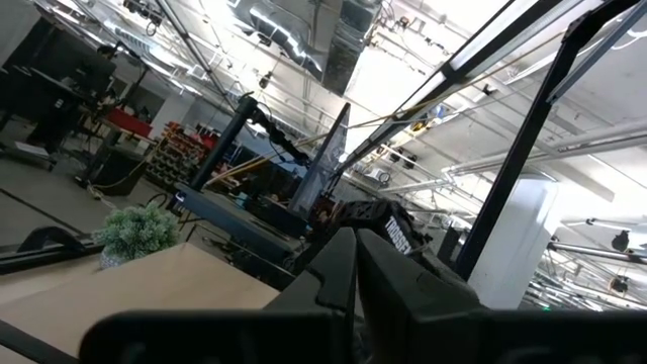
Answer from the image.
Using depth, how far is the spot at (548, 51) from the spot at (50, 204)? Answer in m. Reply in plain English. The distance is about 3.52 m.
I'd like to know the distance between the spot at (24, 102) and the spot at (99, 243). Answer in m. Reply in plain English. approx 3.17 m
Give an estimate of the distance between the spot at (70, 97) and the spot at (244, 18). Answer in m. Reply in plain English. About 1.73 m, straight-line.
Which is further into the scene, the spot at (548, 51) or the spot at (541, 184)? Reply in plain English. The spot at (541, 184), I'd say.
